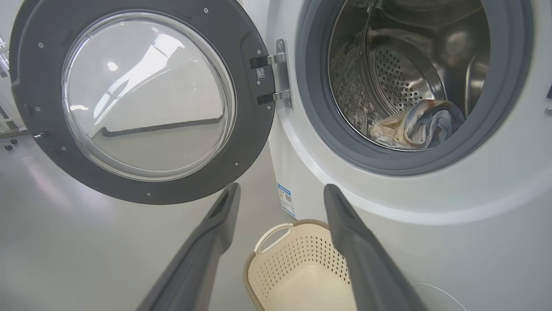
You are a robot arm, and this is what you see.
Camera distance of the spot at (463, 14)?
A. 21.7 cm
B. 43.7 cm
B
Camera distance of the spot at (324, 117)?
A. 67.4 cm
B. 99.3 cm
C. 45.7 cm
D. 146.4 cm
C
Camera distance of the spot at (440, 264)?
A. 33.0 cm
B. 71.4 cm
A
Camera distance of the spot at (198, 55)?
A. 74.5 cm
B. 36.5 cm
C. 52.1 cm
B
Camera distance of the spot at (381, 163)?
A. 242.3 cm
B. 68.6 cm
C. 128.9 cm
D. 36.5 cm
D
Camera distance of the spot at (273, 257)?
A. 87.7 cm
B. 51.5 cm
B
